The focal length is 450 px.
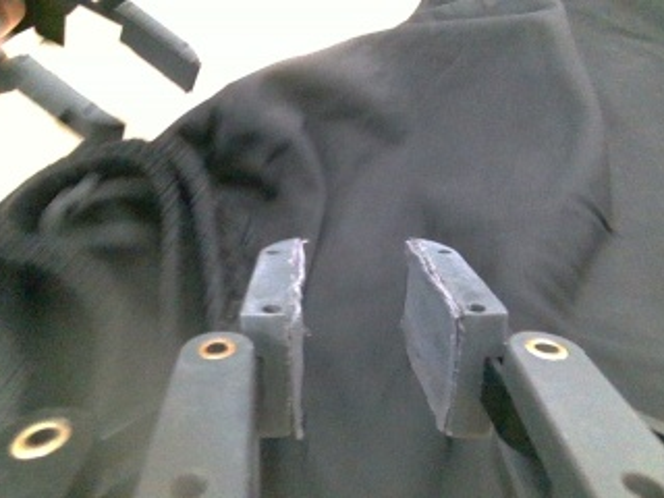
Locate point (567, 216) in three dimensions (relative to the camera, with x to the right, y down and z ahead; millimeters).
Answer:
(101, -14, 198)

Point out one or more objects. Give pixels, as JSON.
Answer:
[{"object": "rolled waistband", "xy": [115, 208]}]

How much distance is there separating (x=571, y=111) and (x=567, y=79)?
0.068ft

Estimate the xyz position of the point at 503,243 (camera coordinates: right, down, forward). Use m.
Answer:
(0.073, -0.002, 0.197)

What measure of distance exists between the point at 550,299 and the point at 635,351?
0.124 ft

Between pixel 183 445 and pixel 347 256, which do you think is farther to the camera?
pixel 347 256

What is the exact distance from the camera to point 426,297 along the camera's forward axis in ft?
0.301

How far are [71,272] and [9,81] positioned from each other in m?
0.081

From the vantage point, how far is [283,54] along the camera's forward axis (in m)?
0.314

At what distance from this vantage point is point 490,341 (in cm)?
7.5

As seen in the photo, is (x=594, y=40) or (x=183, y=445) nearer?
(x=183, y=445)

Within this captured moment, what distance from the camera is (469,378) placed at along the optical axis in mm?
77

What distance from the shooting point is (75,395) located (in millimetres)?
175

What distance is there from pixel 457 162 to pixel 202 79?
0.195 metres

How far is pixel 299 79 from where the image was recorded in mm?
241

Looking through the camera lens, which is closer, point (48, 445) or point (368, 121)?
point (48, 445)

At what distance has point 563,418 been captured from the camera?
56 millimetres

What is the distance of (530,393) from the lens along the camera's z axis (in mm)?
61
